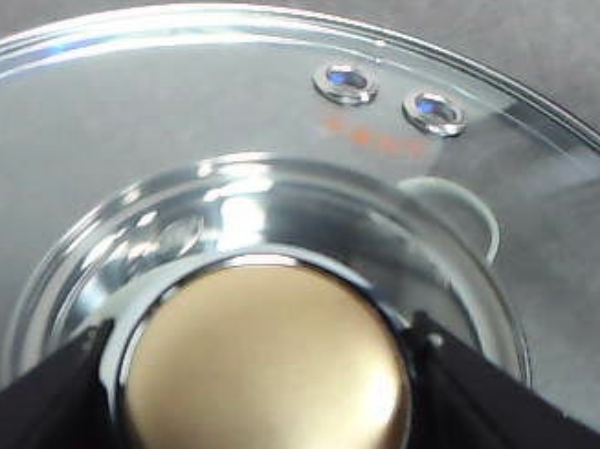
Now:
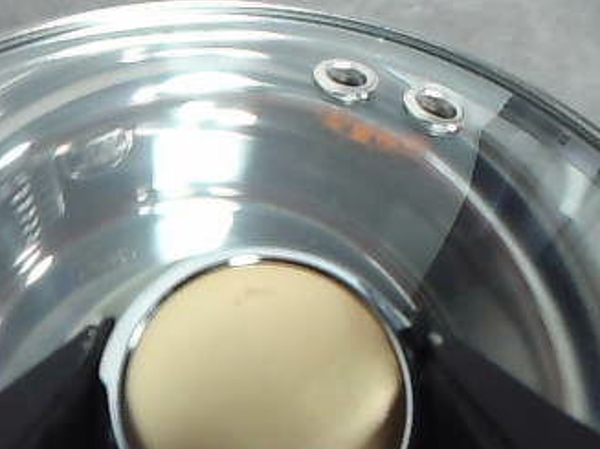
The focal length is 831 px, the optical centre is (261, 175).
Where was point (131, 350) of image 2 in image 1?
moved
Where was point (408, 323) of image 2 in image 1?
on the gripper
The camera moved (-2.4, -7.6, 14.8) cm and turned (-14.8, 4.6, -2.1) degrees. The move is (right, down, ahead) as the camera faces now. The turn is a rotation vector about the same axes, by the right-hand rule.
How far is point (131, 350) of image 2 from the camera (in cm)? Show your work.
Same point in image 1: it moved, so can't triangulate
Depth ≈ 11.2 cm
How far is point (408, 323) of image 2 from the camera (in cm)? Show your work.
Same point in image 1: it moves with the camera, so can't triangulate
Depth ≈ 12.7 cm
